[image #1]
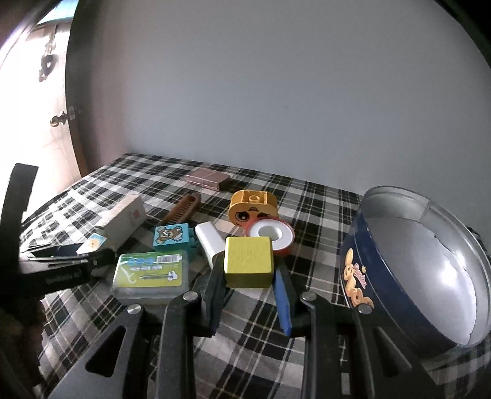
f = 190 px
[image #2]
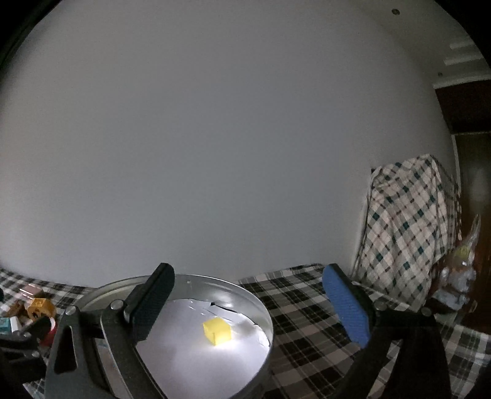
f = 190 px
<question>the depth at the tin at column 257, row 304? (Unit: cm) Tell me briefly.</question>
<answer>That's 23.0 cm.</answer>
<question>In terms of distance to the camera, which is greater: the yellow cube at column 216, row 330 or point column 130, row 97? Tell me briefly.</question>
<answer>I think point column 130, row 97.</answer>
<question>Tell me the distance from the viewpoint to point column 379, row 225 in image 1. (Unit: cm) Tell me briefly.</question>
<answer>Depth: 24.5 cm.</answer>
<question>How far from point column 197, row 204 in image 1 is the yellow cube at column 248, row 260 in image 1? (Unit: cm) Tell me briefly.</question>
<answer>approx 18.8 cm</answer>
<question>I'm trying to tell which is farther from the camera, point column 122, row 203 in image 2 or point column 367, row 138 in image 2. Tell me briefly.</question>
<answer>I think point column 367, row 138 in image 2.</answer>
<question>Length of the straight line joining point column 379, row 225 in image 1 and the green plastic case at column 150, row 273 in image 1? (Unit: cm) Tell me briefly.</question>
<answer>Estimated: 31.2 cm.</answer>
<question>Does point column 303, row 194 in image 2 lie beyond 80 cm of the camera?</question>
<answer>no</answer>
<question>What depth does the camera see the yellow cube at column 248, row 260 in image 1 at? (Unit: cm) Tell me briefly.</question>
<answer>I'd say 10.5 cm.</answer>
